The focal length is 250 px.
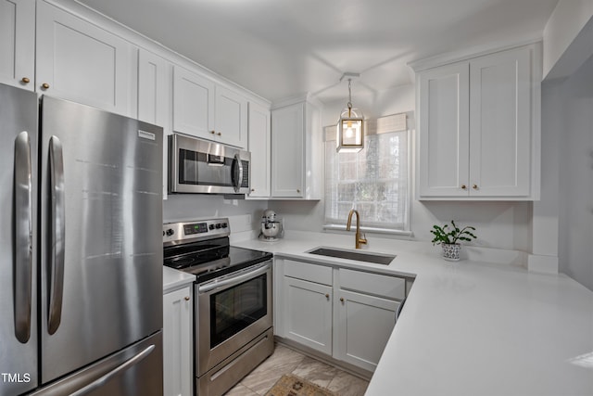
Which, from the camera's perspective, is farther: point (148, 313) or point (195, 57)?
point (195, 57)

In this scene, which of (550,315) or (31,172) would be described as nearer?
(31,172)

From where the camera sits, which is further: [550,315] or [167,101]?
[167,101]

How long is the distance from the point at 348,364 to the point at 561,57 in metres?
2.36

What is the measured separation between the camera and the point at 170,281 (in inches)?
56.8

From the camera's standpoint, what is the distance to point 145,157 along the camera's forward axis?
4.08 ft

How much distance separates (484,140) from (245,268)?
1926 mm

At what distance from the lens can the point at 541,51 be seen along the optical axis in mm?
1557

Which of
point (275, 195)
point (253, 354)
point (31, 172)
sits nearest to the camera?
point (31, 172)

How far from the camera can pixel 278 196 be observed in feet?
8.90

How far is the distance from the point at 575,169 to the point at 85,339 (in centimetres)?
287

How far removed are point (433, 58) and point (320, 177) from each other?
1431 millimetres

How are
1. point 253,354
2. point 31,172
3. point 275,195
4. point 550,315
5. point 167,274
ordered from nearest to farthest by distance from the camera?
point 31,172
point 550,315
point 167,274
point 253,354
point 275,195

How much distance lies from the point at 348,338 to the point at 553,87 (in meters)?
2.20

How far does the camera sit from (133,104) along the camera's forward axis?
1563mm

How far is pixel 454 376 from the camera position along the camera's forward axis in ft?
2.23

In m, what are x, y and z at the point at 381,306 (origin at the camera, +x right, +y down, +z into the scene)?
(0.61, 0.77, 1.79)

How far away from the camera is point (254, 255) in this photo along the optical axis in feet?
6.94

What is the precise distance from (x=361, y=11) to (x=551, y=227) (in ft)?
5.96

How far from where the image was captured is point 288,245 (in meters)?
2.56

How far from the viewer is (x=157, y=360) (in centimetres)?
131

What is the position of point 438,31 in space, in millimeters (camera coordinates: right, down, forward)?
(877, -1028, 1542)

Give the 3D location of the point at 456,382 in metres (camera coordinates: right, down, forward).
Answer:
(0.42, 0.48, 0.66)
